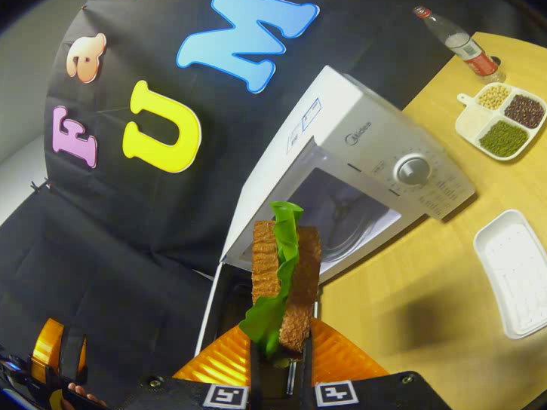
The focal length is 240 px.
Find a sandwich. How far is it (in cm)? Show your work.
Position in the image: (287, 249)
Edges: (252, 279), (317, 289)
Size in the image = √((317 − 252)² + (289 − 279)²) = 66 px
True size ≈ 3.5 cm
Distance = focal length × true size ÷ size in the image = 240 × 3.5 ÷ 66 = 12.7 cm
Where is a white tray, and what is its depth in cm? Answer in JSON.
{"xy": [468, 120], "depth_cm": 28.3}
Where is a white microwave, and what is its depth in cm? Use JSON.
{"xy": [354, 163], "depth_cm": 24.8}
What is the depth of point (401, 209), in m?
0.340
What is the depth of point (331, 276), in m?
0.506
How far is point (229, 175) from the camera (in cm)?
75.0
